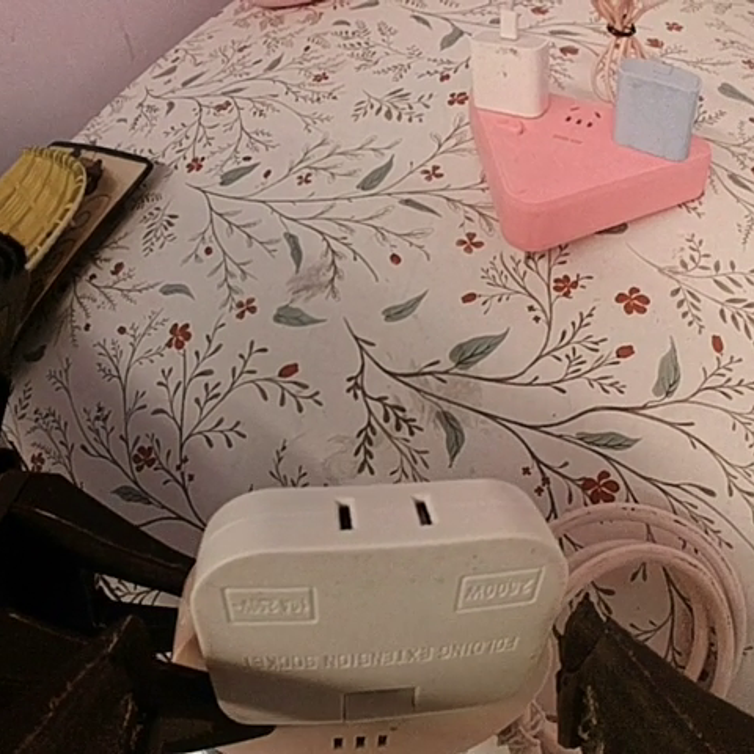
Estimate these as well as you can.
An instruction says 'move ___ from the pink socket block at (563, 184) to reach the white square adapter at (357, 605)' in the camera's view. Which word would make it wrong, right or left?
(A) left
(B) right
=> (B)
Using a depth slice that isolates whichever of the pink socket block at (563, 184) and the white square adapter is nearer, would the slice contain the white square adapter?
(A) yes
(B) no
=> (A)
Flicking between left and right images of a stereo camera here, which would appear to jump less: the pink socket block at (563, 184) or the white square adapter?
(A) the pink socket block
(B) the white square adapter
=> (A)
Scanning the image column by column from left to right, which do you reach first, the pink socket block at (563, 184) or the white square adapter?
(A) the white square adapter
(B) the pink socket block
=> (A)
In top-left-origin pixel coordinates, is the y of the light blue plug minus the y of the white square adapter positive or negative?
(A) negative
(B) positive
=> (A)
